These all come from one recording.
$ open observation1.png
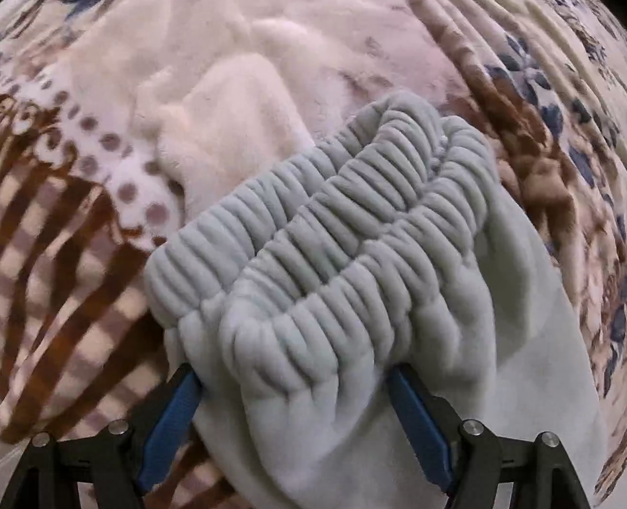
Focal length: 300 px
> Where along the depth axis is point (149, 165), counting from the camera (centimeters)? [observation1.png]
11.5 centimeters
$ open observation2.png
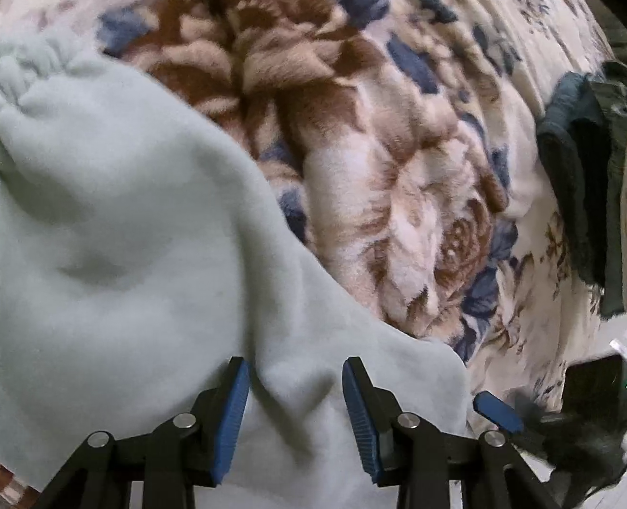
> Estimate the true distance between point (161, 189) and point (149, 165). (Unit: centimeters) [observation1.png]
1.5 centimeters
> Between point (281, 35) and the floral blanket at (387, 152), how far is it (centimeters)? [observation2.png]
10.1 centimeters
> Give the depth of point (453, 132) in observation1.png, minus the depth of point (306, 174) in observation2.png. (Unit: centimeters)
-5.5 centimeters
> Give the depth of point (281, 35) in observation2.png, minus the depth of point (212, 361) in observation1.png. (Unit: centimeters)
4.1 centimeters
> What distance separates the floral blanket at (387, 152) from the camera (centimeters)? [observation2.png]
18.2 centimeters
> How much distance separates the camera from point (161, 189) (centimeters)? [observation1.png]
11.5 centimeters
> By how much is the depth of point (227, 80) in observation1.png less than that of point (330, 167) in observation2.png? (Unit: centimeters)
4.7 centimeters
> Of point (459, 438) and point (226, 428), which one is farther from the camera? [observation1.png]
point (226, 428)
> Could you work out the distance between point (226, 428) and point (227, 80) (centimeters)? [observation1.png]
15.6 centimeters
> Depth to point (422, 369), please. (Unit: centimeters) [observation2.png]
15.0 centimeters
